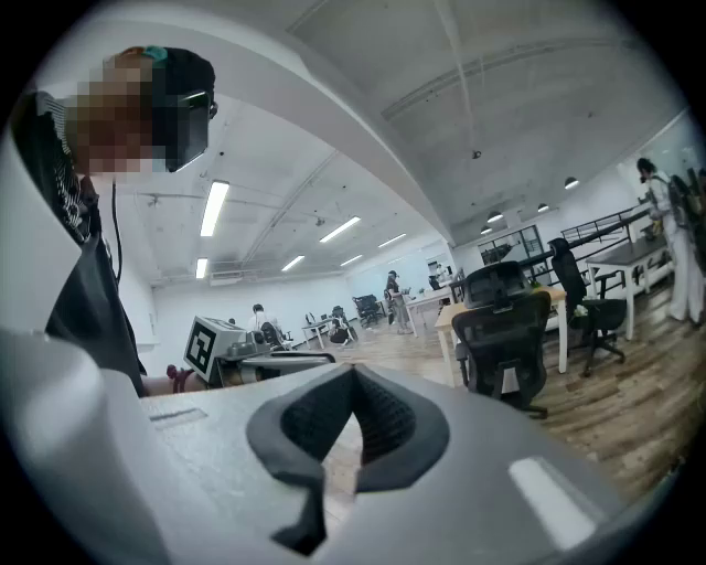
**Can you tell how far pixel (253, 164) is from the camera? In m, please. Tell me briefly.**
1.95m or so.

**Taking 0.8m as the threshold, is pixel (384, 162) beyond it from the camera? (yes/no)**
yes

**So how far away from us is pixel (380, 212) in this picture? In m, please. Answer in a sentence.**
The camera is 5.17m from pixel (380, 212).

